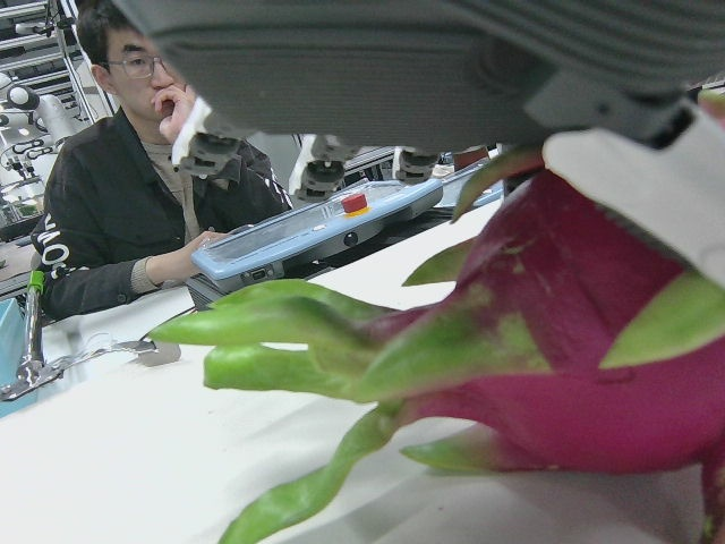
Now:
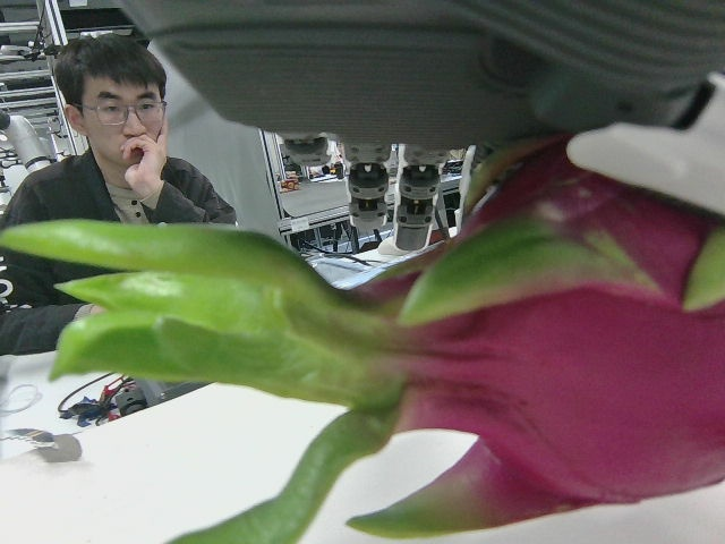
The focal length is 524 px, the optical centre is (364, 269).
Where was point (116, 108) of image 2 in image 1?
[141, 60]
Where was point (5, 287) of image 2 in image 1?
[62, 251]
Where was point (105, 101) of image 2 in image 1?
[130, 54]
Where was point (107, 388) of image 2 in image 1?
hidden
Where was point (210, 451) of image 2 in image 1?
hidden
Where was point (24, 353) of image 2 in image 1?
[89, 311]
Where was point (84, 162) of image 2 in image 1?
[117, 122]
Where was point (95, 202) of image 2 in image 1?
[133, 159]
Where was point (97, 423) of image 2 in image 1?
hidden
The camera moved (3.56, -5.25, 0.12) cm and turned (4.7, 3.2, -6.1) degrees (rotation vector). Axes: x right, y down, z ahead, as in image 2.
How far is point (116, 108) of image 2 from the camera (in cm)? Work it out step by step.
Match in image 1: (141, 60)
Lens distortion: small
Corrected for the turn = (141, 60) rotated by (-4.7, -3.2, 6.1) degrees = (134, 80)
Shift in y = 80 - 108 = -28 px
Pixels from centre = 80 - 269 = -189 px
Depth = (focal length × move down - pixels from centre × move ahead) / shift = (524 × (-5.25) - (-189) × 0.12) / (-28) = (-2751 - (-22.68)) / (-28) = -2728.32 / (-28) = 97.4 cm
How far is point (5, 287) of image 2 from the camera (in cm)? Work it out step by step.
Match in image 1: (62, 251)
Lens distortion: small
Corrected for the turn = (62, 251) rotated by (-4.7, -3.2, 6.1) degrees = (24, 259)
Shift in y = 259 - 287 = -28 px
Pixels from centre = 259 - 269 = -10 px
Depth = (focal length × move down - pixels from centre × move ahead) / shift = (524 × (-5.25) - (-10) × 0.12) / (-28) = (-2751 - (-1.2)) / (-28) = -2749.8 / (-28) = 98.2 cm
